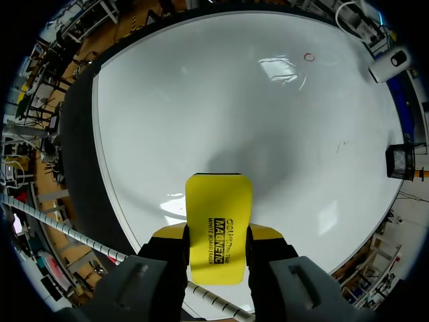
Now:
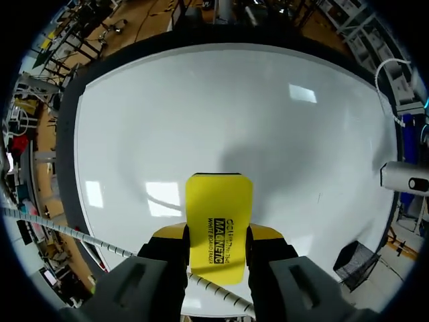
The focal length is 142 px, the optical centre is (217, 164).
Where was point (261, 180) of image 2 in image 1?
[315, 84]
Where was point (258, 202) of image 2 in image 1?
[322, 101]
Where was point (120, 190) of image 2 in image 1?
[183, 130]
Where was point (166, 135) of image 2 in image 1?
[230, 61]
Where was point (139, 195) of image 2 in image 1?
[215, 123]
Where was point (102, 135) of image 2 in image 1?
[142, 85]
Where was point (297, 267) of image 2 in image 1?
on the gripper
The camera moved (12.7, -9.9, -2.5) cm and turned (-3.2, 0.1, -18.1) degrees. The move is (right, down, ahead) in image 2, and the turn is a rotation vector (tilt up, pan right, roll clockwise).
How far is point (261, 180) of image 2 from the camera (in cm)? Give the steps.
Same point in image 1: (315, 84)
Lens distortion: too large to triangulate
Depth ~ 17.3 cm
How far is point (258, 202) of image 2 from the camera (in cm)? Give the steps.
Same point in image 1: (322, 101)
Lens distortion: too large to triangulate
Depth ~ 17.5 cm
